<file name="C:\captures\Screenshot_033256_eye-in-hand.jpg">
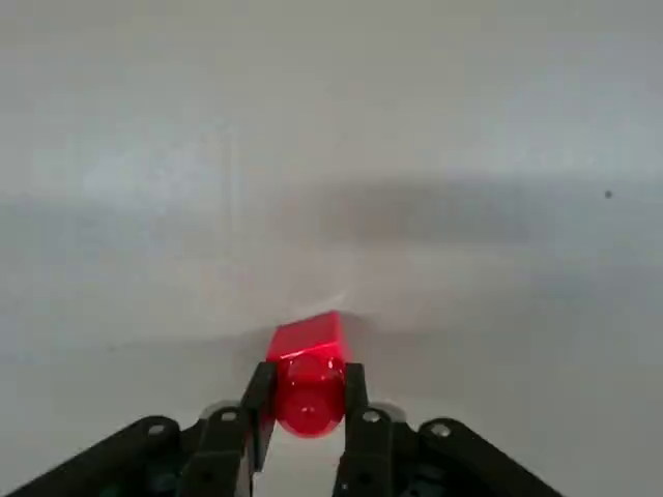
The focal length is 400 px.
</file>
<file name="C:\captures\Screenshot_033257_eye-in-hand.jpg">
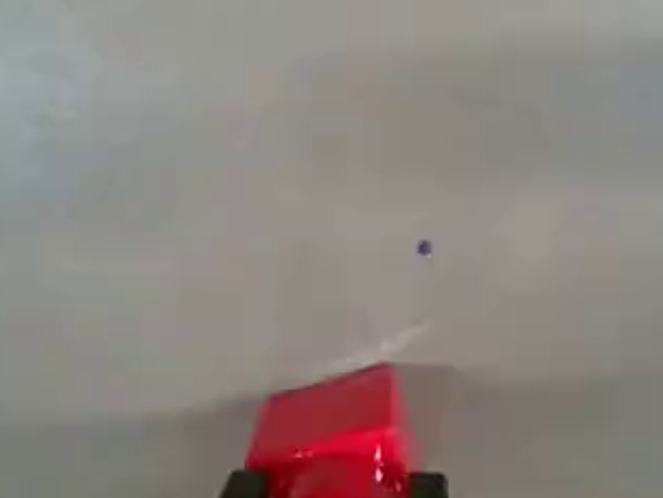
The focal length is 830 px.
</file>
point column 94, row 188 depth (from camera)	0.191 m
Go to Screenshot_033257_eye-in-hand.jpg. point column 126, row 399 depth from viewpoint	0.199 m
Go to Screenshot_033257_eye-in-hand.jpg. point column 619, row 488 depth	0.198 m
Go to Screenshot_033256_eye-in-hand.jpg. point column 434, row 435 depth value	0.100 m
